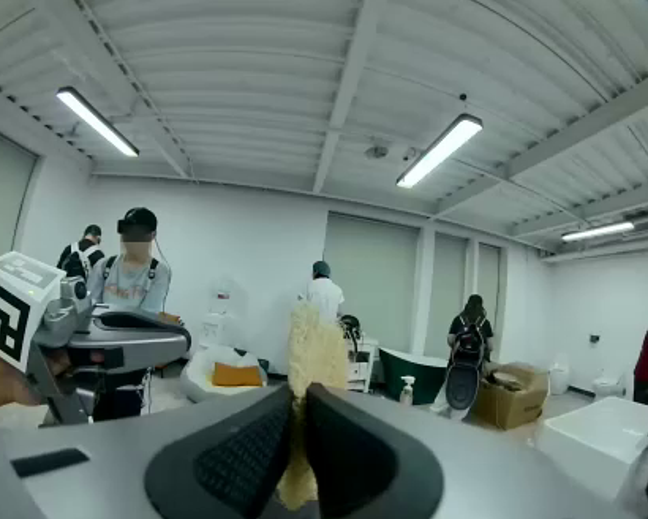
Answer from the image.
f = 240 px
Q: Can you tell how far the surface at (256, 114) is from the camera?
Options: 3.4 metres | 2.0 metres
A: 2.0 metres
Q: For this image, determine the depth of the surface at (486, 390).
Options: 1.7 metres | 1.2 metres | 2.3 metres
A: 2.3 metres
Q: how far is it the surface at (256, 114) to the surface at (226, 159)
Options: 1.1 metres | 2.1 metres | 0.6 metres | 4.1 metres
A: 1.1 metres
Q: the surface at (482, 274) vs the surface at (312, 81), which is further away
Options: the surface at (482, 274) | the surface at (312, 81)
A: the surface at (482, 274)
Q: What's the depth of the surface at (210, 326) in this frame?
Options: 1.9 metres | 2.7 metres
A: 2.7 metres
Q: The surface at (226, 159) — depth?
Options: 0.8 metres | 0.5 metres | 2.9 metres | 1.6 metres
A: 2.9 metres
